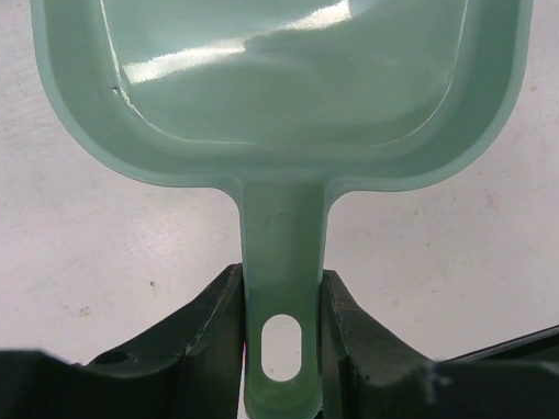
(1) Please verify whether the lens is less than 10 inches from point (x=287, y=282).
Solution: yes
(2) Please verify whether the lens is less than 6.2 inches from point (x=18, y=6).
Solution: no
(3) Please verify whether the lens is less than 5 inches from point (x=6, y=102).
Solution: no
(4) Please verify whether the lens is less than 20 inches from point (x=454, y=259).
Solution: yes
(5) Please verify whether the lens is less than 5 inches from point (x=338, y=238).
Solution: no
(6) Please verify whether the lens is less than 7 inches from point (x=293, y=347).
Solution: no
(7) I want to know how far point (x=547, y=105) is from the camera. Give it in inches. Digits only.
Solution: 10.9
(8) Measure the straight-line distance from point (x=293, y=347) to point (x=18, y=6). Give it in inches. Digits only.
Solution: 10.9
